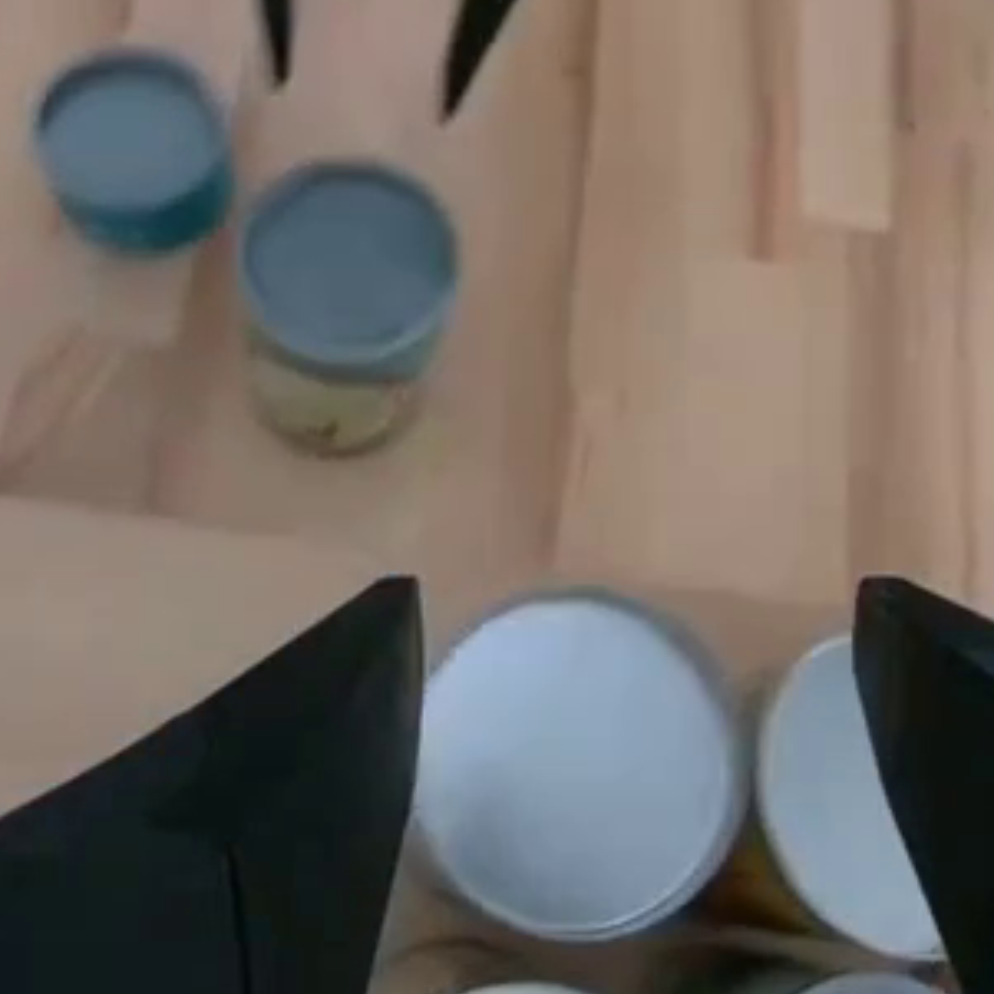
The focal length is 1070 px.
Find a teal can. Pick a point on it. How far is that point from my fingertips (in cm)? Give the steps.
Where the fingertips would meet: pixel (657, 615), depth ~ 10.9 cm
Teal can: pixel (133, 127), depth ~ 36.7 cm
Ahead = object depth - fingertip depth = 36.7 - 10.9 = 25.8 cm
Right of the fingertips ~ -15.5 cm
Down from the fingertips ~ -12.4 cm
Total distance = sqrt(ahead**2 + right**2 + down**2) = sqrt(25.8**2 + (-15.5)**2 + (-12.4)**2) = 32.6 cm
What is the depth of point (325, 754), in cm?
7.3
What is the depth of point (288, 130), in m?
0.41
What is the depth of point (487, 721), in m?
0.21
